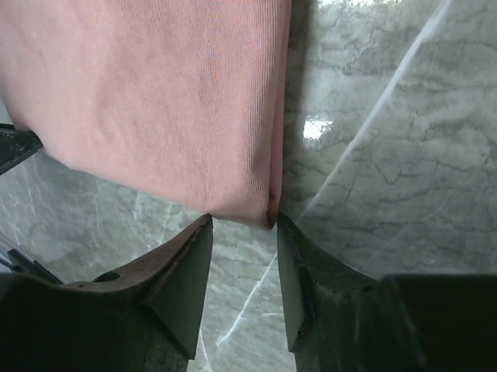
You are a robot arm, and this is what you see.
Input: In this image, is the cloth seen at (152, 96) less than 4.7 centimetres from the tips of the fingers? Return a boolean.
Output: False
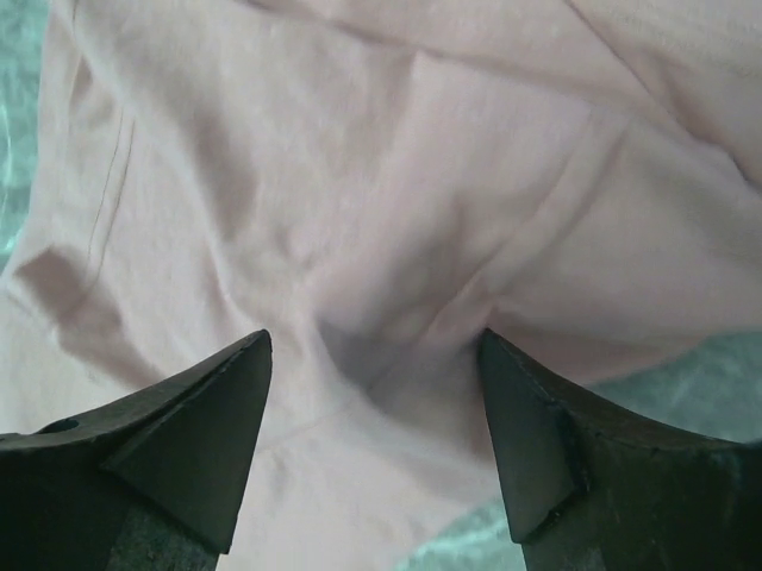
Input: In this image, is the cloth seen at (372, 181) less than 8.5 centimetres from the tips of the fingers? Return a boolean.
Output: True
